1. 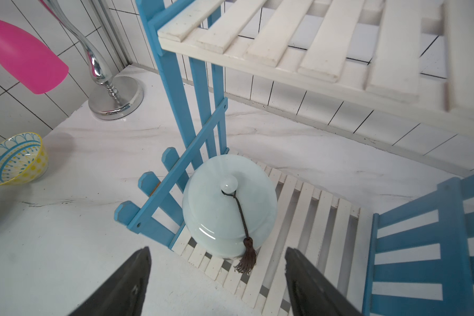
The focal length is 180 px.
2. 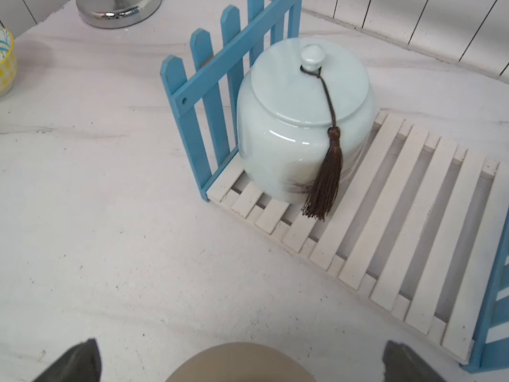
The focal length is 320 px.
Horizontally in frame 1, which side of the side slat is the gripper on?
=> left
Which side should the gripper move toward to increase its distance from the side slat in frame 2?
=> left
